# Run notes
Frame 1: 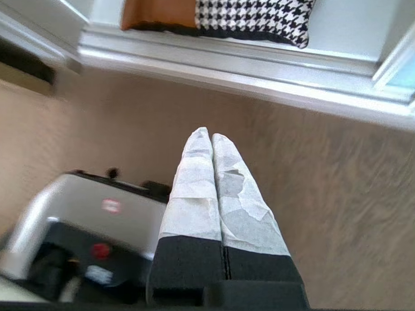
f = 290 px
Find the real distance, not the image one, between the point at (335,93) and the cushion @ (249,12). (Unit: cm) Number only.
24.3
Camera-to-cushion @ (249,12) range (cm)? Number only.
56.8
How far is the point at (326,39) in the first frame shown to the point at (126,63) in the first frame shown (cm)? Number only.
49.0
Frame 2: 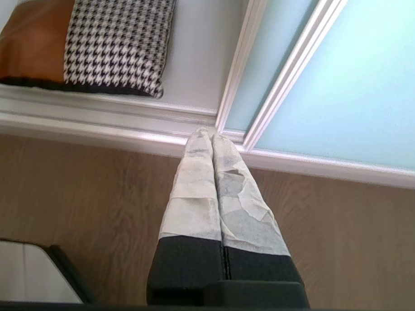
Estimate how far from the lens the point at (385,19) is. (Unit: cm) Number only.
35.7
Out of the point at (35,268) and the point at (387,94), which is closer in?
point at (35,268)
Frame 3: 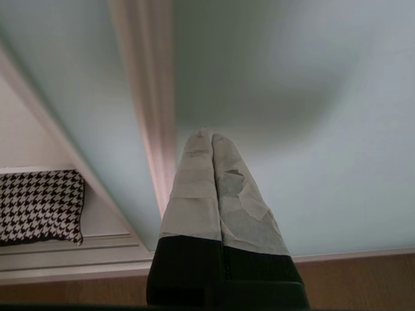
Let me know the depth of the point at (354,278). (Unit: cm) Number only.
89.6
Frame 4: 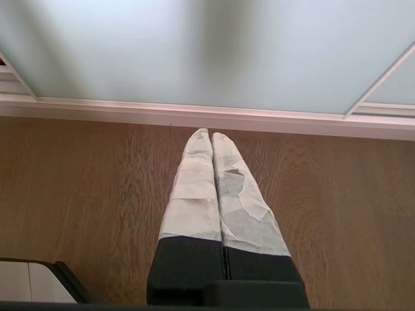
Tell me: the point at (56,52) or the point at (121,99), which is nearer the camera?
point at (56,52)
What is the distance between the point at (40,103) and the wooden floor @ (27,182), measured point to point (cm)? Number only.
21.5
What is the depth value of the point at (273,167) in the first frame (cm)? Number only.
71.6
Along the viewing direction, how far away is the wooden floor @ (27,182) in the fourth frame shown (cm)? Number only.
72.7
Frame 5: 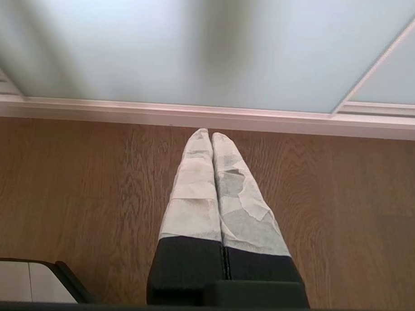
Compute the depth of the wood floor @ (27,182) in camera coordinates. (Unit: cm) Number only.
72.8
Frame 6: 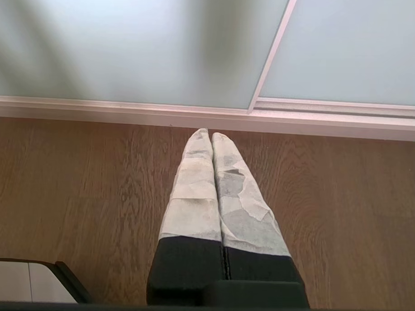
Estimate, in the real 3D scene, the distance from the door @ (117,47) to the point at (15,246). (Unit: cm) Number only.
53.3
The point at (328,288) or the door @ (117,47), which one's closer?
door @ (117,47)
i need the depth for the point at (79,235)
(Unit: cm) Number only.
69.2
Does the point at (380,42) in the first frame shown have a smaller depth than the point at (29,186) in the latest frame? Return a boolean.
True
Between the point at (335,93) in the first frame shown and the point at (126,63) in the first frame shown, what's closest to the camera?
point at (335,93) in the first frame shown
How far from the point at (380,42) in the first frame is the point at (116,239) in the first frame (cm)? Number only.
64.0
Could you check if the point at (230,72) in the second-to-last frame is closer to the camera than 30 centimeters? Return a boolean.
False
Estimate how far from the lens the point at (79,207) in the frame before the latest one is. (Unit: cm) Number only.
71.8
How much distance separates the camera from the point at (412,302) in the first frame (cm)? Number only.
63.4
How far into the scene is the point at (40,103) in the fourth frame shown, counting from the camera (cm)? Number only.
74.8
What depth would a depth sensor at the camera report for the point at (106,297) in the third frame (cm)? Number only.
77.1
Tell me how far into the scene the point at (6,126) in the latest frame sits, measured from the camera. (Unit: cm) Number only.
78.3
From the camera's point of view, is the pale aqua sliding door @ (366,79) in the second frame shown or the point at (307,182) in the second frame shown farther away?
point at (307,182) in the second frame shown
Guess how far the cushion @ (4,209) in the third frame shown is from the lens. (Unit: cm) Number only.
64.7
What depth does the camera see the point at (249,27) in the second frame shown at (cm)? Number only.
41.6
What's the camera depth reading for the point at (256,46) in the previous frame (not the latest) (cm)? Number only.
57.3
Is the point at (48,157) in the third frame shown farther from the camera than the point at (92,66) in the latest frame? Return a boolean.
False
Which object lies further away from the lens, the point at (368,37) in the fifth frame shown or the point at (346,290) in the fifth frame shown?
point at (346,290) in the fifth frame shown
